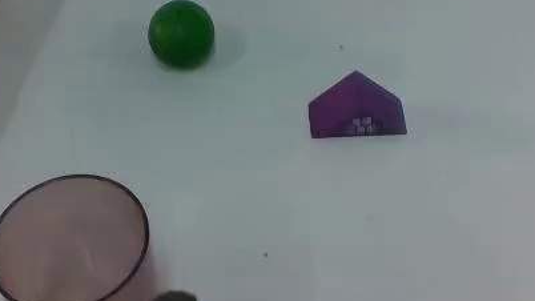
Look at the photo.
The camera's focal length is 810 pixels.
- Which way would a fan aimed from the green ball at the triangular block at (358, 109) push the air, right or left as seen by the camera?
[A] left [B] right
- [B] right
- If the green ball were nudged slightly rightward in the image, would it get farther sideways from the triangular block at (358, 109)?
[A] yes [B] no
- [B] no
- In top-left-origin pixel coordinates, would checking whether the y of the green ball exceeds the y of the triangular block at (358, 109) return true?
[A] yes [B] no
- [B] no
